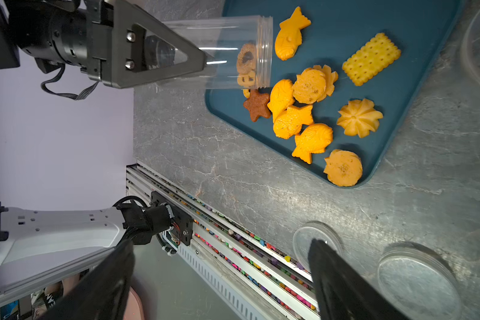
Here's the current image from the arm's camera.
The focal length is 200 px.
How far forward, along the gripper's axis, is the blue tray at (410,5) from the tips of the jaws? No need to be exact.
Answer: approximately 182 millimeters
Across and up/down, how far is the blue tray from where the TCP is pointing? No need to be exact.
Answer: 193 millimeters right, 108 millimeters up
